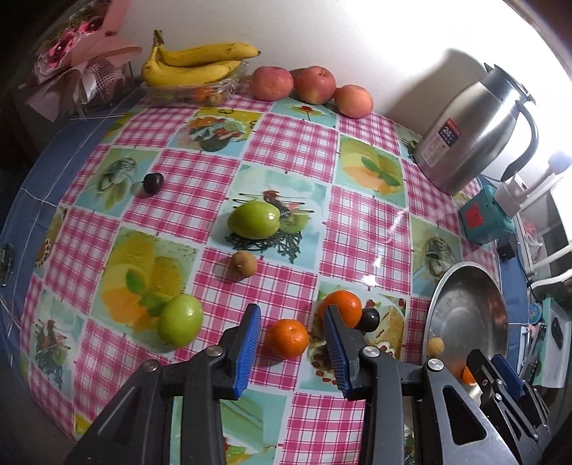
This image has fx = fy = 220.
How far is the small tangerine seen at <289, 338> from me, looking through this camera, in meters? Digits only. 0.173
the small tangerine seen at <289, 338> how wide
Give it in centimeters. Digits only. 3.9
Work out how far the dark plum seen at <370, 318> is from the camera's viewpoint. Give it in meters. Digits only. 0.200
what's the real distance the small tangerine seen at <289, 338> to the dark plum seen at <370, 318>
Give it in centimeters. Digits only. 8.5
